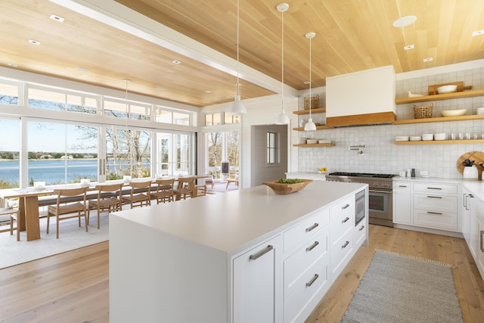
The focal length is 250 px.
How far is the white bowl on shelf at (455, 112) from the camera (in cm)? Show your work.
Opposite edges: (441, 113), (466, 111)
Actual size ≈ 39.3 cm
Size in the image = √((466 - 441)² + (113 - 111)²) = 25 px
Distance from the camera = focal length · actual size / size in the image = 250 · 39.3 / 25 = 393.0 cm
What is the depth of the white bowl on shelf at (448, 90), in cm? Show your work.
Opposite edges: (437, 90), (457, 87)
Actual size ≈ 31.2 cm
Size in the image = √((457 - 437)² + (90 - 87)²) = 20 px
Distance from the camera = focal length · actual size / size in the image = 250 · 31.2 / 20 = 390.0 cm
